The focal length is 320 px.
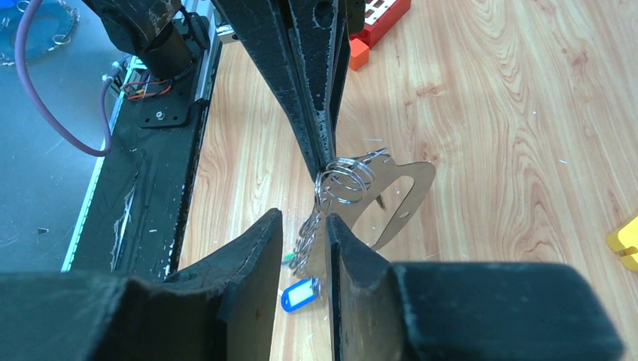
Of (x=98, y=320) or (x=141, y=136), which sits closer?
(x=98, y=320)

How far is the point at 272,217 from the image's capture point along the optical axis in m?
0.138

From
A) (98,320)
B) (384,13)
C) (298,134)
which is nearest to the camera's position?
(98,320)

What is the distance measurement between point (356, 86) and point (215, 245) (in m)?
0.257

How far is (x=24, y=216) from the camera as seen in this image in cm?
39.7

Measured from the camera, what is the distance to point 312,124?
14.2 cm

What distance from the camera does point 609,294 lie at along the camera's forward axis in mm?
283

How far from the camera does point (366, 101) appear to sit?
402 millimetres

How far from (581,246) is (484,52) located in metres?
0.252

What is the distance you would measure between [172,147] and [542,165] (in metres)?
0.430

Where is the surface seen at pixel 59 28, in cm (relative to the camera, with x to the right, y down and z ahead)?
(-42.9, -25.1, 53.6)

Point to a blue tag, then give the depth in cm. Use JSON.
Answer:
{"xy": [299, 294], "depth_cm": 30.9}

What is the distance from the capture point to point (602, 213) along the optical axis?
0.311 m

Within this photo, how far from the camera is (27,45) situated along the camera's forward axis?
1.727 ft

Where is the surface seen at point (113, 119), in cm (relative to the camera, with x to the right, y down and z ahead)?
(-28.0, -8.1, 44.2)

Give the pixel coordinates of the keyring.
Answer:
(306, 242)

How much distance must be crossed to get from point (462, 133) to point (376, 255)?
32.2cm

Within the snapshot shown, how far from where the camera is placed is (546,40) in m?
0.403

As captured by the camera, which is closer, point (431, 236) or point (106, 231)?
point (431, 236)
